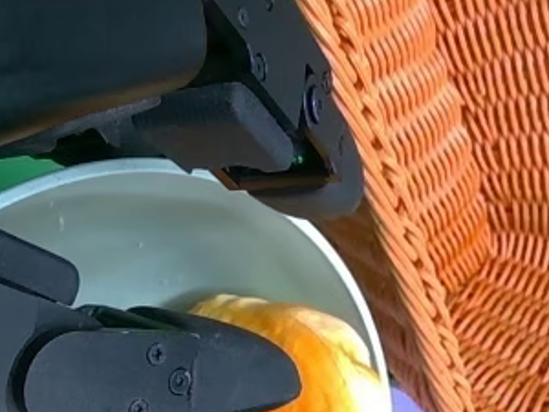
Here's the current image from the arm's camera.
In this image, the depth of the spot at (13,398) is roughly 4.0 in.
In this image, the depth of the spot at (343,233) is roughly 12.3 in.
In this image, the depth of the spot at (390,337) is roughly 12.7 in.
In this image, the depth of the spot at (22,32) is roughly 3.1 in.
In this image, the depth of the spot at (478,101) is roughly 16.2 in.
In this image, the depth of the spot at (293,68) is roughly 5.6 in.
